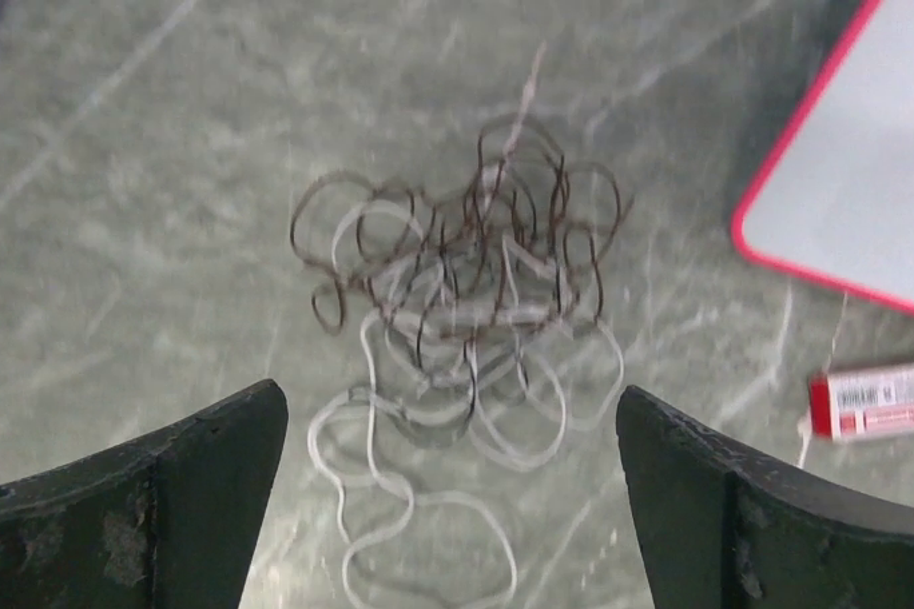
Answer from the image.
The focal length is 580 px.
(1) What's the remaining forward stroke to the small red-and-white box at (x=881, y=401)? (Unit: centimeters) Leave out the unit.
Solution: 9.7
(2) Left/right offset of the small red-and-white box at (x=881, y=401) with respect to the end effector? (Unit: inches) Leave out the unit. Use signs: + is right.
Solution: +9.5
